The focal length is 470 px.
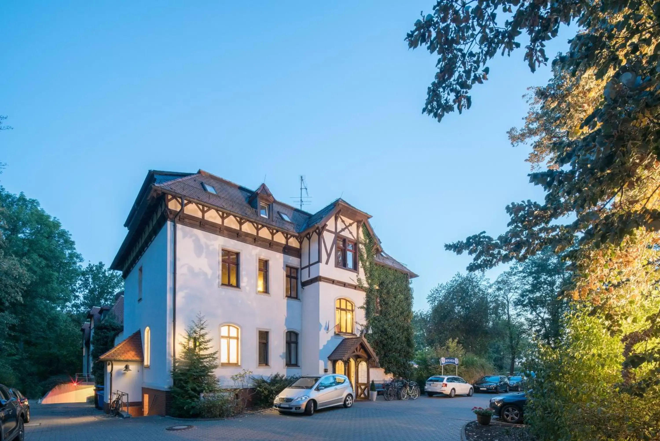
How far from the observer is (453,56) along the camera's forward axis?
254 inches

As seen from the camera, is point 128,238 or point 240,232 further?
point 128,238

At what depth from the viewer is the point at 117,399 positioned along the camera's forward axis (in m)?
19.3

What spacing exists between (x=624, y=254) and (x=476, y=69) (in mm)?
4184

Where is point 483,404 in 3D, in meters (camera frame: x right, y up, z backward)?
(7.22, -8.65, -22.27)

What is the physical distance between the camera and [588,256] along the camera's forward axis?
7930mm

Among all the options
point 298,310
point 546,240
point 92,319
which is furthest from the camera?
point 92,319

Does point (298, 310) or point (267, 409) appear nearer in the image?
point (267, 409)

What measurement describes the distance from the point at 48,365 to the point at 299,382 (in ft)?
126

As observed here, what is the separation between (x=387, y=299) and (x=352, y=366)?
4.60 metres

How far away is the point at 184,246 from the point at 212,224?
170 cm

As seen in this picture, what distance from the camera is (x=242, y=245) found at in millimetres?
21094

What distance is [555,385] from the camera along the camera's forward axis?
8.36 m

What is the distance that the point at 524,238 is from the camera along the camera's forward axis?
7.90m

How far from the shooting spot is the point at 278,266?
2264 cm

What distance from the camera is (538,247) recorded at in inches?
314

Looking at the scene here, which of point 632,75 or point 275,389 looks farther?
point 275,389

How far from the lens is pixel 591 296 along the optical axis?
321 inches

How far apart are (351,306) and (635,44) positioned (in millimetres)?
20297

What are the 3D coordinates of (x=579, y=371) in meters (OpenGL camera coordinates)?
(4.17, -2.51, -7.91)

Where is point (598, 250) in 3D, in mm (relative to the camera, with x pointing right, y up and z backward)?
(4366, -488, -7711)

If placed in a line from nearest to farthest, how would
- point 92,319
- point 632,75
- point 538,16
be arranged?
point 632,75
point 538,16
point 92,319

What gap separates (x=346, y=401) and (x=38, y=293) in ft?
97.1
